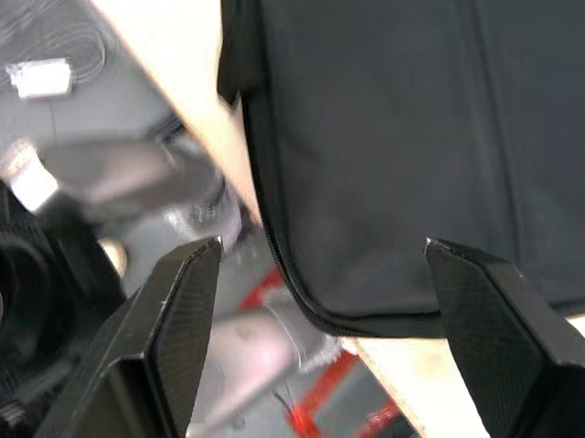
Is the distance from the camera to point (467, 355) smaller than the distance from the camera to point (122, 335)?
nope
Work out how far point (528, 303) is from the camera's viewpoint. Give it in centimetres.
6.8 cm
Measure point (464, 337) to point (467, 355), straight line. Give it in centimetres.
0.4 cm
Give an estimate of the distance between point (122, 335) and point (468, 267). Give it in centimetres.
7.4 cm
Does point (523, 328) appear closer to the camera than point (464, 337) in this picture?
yep
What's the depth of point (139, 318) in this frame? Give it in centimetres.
6.6 cm
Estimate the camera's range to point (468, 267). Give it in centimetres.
8.2 cm
